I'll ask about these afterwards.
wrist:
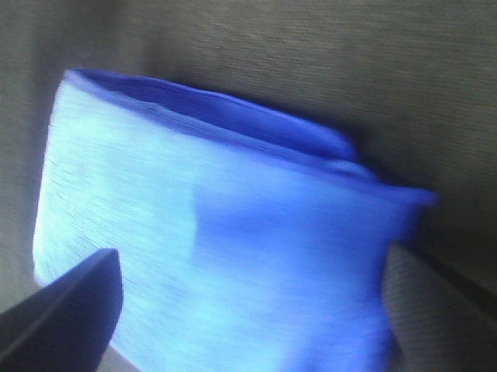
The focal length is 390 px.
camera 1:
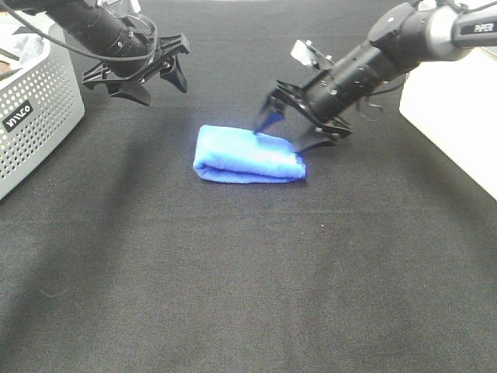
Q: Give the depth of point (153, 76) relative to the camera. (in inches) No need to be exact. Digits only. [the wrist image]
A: 7
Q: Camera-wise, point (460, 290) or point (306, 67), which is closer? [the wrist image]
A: point (460, 290)
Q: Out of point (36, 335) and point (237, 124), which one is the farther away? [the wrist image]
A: point (237, 124)
